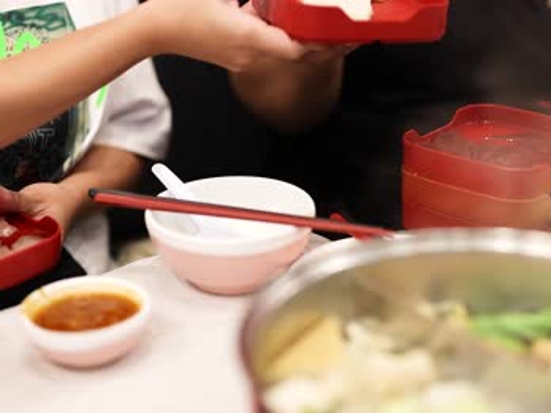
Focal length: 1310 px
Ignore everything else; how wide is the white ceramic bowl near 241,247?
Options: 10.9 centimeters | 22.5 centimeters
10.9 centimeters

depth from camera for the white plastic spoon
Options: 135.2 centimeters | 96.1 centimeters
96.1 centimeters

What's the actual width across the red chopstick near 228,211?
0.6 centimeters

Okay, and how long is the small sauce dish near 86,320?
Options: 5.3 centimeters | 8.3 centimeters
8.3 centimeters

